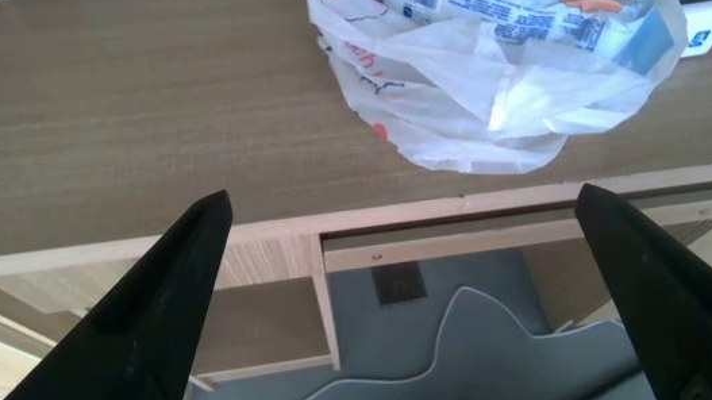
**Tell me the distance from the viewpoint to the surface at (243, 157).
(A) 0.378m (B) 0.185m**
A

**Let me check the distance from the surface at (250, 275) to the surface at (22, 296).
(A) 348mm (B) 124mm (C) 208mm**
C

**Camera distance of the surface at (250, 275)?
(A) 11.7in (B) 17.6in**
B

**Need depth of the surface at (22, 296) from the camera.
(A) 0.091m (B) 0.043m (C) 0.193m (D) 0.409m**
D

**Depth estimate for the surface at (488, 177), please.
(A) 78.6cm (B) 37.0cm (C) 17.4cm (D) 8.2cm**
B

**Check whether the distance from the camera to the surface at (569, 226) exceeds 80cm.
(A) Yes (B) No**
B

